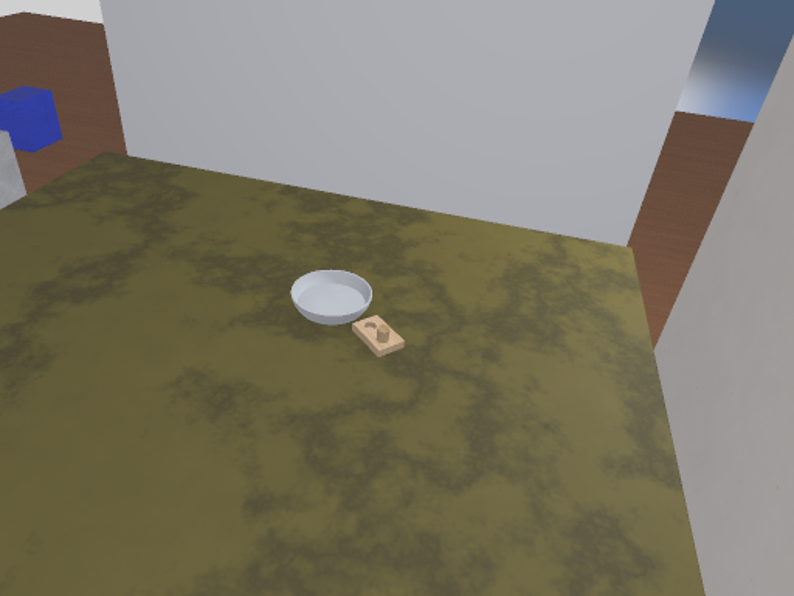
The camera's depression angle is 35 degrees.
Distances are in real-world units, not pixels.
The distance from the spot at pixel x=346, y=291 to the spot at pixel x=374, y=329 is 112 millimeters.
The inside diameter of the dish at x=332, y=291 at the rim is 115 millimeters.
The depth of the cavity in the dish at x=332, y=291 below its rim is 19 millimeters.
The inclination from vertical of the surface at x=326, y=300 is 90 degrees.
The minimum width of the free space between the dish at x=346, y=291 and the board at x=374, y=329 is 9 millimeters.
